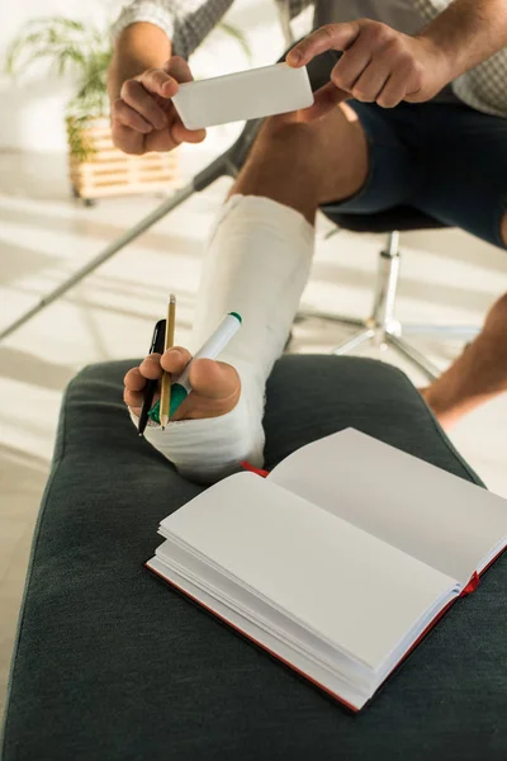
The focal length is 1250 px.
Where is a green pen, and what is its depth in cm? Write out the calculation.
Location: (203, 353)
Edges: (155, 421), (237, 313)
Size in the image = √((237 - 155)² + (421 - 313)²) = 136 px
Physical size ≈ 11.9 cm
Depth = focal length · physical size / size in the image = 1250 · 11.9 / 136 = 109.4 cm
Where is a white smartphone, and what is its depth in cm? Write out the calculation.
Location: (243, 95)
Edges: (176, 108), (309, 84)
Size in the image = √((309 - 176)² + (108 - 84)²) = 135 px
Physical size ≈ 12.7 cm
Depth = focal length · physical size / size in the image = 1250 · 12.7 / 135 = 117.6 cm
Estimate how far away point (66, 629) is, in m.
0.96
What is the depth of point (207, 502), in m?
1.04
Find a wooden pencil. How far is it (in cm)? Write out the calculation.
Location: (167, 376)
Edges: (162, 429), (173, 293)
Size in the image = √((173 - 162)² + (429 - 293)²) = 136 px
Physical size ≈ 11.2 cm
Depth = focal length · physical size / size in the image = 1250 · 11.2 / 136 = 102.9 cm
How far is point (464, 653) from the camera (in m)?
0.94
